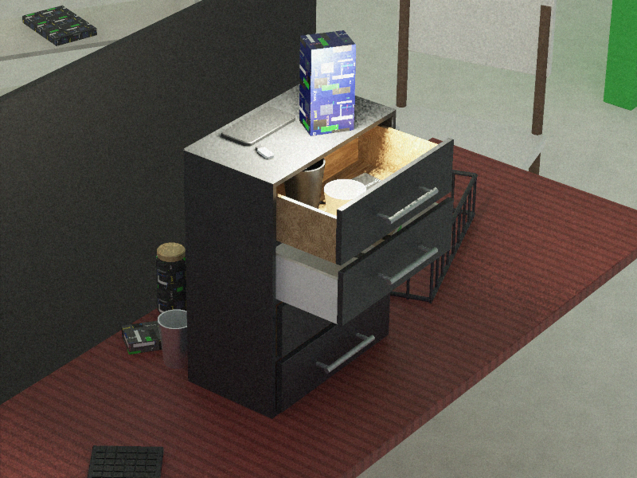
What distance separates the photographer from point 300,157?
12.365ft

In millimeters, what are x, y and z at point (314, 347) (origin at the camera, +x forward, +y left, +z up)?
(3951, 8, -206)

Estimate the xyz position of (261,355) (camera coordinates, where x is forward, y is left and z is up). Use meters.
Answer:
(3.879, 0.106, -0.217)

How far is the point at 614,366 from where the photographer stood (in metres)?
5.336

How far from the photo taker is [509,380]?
5.272 m

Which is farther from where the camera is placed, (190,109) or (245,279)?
(190,109)

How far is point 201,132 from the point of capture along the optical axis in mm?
4816

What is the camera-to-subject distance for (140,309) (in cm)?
484.6

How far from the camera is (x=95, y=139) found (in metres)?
4.515

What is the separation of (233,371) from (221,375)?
36 millimetres

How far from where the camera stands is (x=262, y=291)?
12.491ft

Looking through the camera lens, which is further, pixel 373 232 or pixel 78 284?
pixel 78 284

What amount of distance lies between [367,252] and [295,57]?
1364 mm

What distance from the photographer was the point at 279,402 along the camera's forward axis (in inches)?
154.43

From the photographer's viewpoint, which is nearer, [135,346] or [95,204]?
[135,346]

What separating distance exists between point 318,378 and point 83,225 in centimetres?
82.6

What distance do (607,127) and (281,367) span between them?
2.851 m
